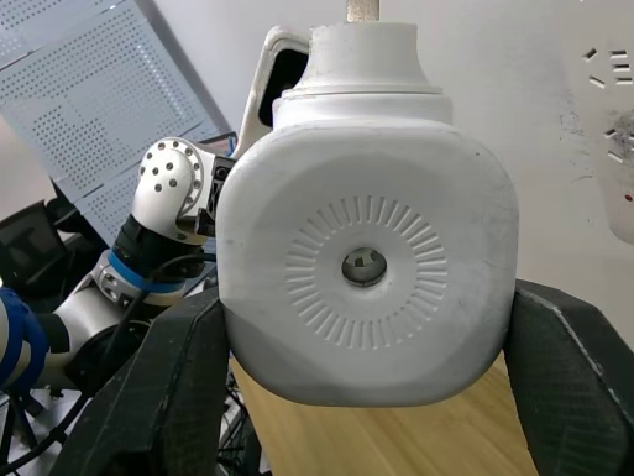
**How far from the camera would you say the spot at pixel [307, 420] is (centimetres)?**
49.9 cm

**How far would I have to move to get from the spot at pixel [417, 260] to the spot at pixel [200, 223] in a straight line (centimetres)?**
24.3 cm

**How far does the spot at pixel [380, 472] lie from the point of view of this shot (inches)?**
16.0 in

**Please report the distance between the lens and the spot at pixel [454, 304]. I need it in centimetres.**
9.0 cm

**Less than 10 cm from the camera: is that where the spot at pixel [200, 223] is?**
no

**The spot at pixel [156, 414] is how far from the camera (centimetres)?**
6.2 cm

